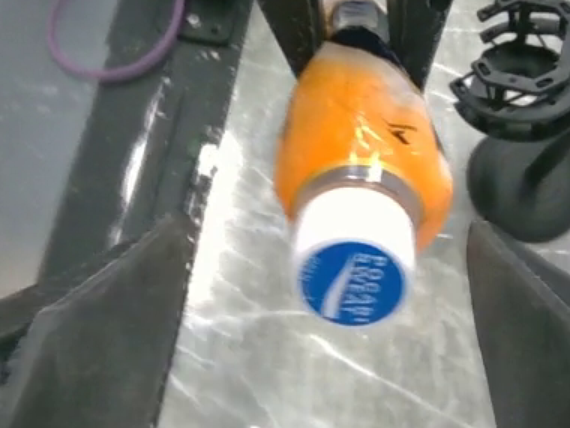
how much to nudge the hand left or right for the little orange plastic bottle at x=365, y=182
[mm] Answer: 11 millimeters right.
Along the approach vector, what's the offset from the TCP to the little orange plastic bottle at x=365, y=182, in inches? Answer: The little orange plastic bottle at x=365, y=182 is 0.4 inches ahead.
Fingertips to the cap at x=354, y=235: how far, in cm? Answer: The gap is 1.9 centimeters.
